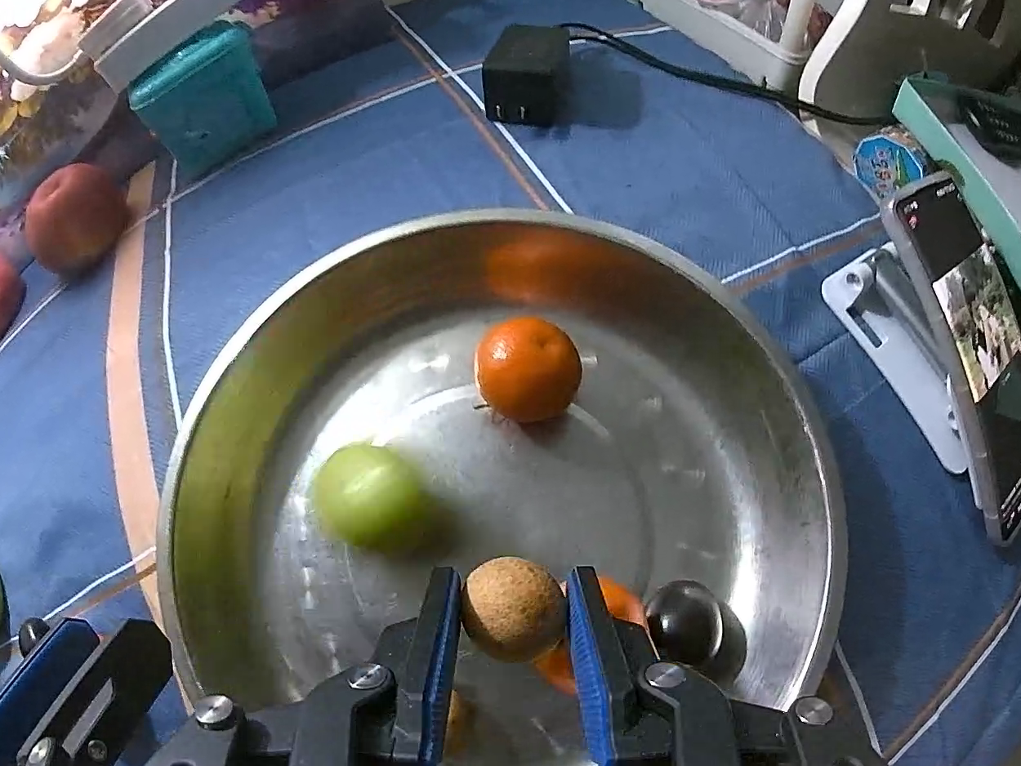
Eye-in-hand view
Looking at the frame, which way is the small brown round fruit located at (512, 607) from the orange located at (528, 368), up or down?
down

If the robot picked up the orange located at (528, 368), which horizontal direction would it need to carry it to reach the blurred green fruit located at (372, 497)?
left

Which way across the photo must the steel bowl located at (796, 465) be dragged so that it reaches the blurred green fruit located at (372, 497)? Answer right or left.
left

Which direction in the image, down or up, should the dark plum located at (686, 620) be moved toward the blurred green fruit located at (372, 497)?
up

